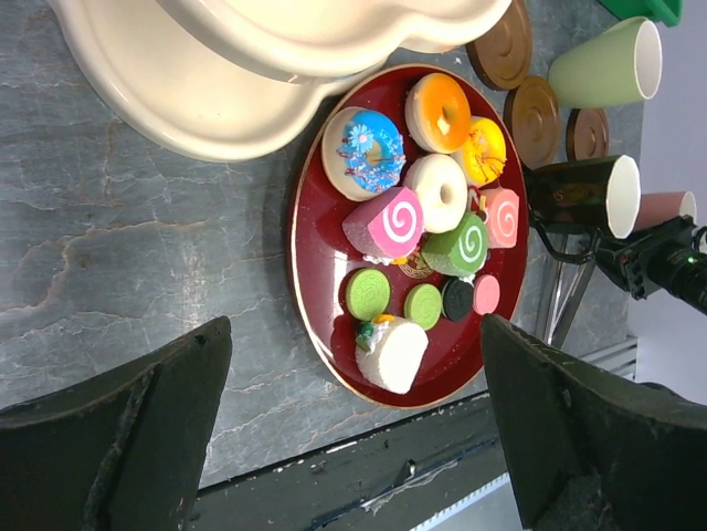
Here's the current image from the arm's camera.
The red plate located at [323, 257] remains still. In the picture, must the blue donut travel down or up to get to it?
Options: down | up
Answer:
down
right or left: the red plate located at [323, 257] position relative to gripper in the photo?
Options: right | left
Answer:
left
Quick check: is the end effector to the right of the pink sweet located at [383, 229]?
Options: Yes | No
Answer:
No
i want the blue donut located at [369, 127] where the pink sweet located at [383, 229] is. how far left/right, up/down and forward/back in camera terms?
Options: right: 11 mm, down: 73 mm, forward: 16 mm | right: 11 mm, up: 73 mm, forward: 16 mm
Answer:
right: 11 mm, down: 73 mm, forward: 16 mm
